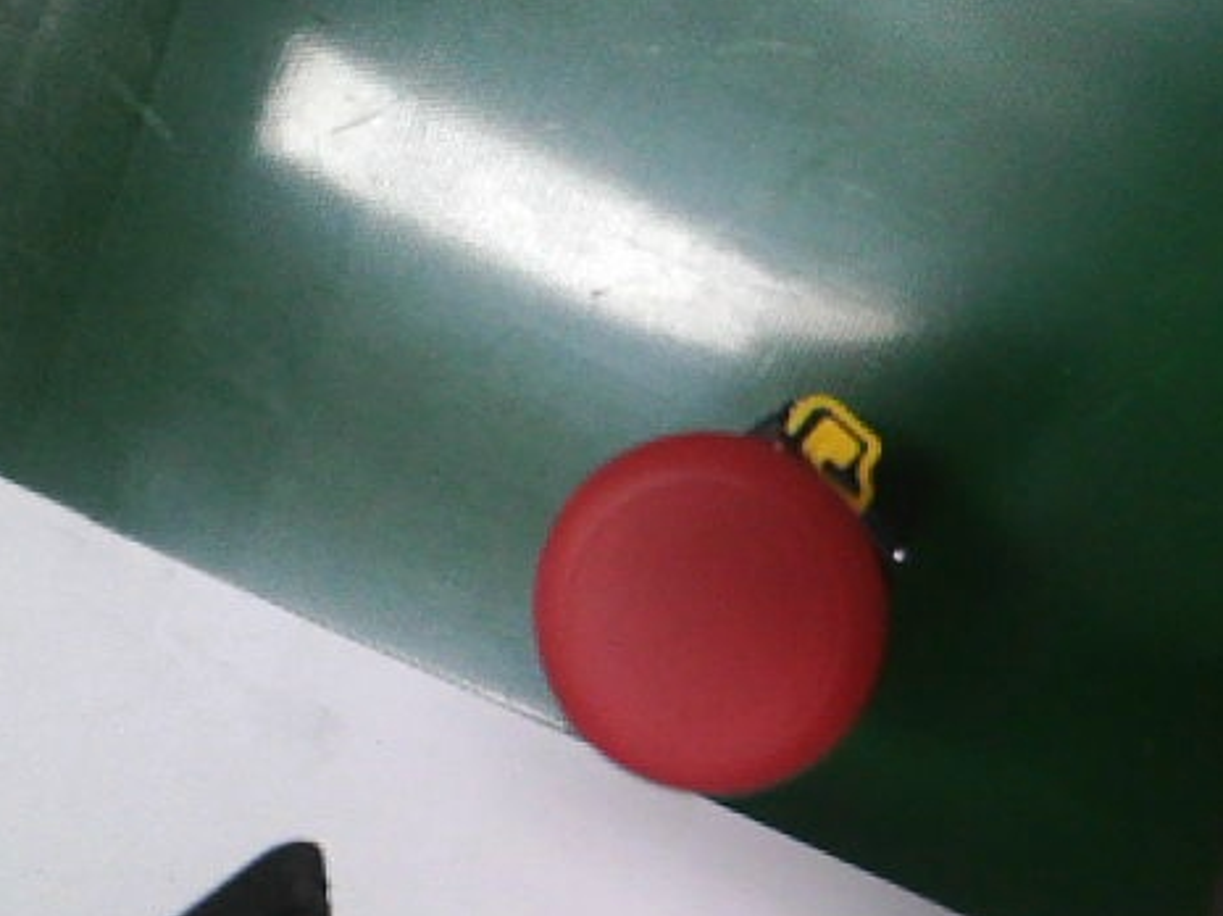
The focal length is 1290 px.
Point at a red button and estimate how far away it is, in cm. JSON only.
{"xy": [708, 577], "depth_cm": 12.4}
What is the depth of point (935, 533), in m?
0.21
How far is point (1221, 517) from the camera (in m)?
0.20
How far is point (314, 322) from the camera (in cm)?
21.1
